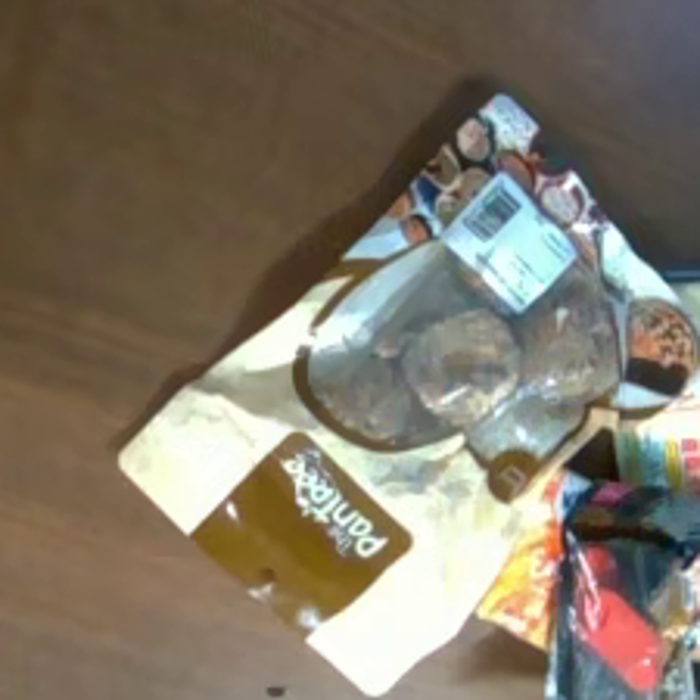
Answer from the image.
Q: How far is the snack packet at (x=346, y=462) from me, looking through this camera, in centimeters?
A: Its depth is about 41.7 cm.
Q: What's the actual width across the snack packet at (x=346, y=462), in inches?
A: 5.4 in wide.
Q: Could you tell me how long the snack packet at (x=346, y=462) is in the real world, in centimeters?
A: About 22.4 cm, I think.
